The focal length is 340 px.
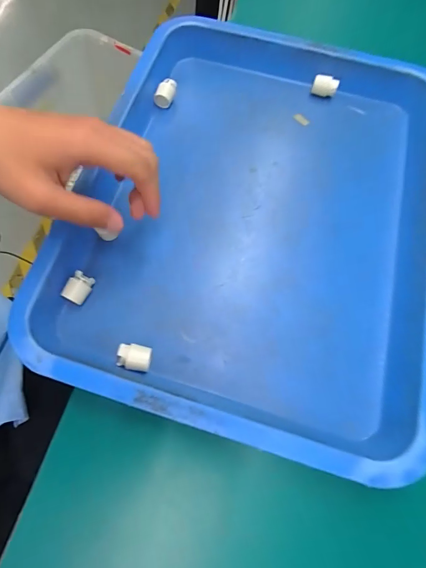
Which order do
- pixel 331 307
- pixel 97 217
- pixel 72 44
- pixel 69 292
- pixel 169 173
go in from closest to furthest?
1. pixel 97 217
2. pixel 69 292
3. pixel 331 307
4. pixel 169 173
5. pixel 72 44

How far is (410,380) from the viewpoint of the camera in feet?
0.979

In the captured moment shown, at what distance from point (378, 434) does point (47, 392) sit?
1.088ft

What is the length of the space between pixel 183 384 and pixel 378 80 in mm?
402

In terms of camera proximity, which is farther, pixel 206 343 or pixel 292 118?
pixel 292 118

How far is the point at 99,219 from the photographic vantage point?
0.247 meters

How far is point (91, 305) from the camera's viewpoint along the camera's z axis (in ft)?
1.008

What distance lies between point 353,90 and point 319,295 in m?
0.270

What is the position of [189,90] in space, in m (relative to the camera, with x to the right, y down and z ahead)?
(-0.029, -0.236, 0.403)

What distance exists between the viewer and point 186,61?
16.40 inches

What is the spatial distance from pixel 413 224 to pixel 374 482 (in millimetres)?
238

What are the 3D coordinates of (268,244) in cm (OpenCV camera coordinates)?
(5.3, -3.9, 33.6)

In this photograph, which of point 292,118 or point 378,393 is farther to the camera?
point 292,118

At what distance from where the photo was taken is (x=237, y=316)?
31.3 cm

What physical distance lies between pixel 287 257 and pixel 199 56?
28.8cm

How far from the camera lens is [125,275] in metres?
0.320

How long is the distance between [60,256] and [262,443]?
22.6 cm

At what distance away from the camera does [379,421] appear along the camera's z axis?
286 millimetres

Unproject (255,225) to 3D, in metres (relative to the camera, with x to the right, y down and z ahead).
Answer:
(0.041, -0.059, 0.342)

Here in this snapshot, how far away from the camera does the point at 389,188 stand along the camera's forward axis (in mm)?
367

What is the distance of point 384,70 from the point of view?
39.1 cm

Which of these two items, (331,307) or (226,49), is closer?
(331,307)

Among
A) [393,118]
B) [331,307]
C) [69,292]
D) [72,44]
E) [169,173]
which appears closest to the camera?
[69,292]
